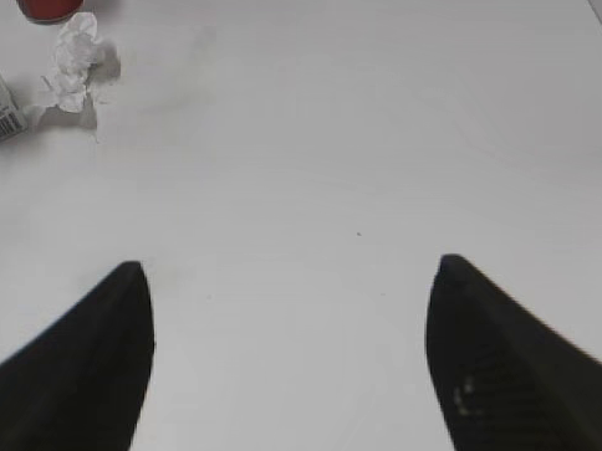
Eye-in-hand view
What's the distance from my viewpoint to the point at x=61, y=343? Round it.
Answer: About 9 cm.
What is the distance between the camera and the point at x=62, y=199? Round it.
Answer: About 42 cm.
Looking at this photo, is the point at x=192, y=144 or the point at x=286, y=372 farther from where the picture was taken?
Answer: The point at x=192, y=144.
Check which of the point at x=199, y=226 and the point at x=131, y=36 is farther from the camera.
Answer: The point at x=131, y=36.
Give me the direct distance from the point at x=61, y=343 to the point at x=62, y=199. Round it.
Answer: About 36 cm.
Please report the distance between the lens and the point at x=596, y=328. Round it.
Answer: About 36 cm.
